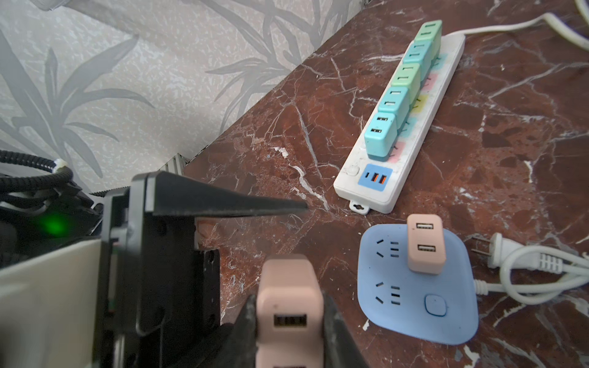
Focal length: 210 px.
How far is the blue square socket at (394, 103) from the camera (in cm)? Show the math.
Actual size ≈ 4.0 cm
Edge pixels: (382, 97), (408, 112)
Apparent size = √((408 - 382)² + (112 - 97)²) = 30 px
Distance = focal length · actual size / apparent size = 210 · 4.0 / 30 = 28.0 cm
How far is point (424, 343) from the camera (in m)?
0.200
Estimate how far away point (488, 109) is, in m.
0.281
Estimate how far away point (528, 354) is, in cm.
17.0
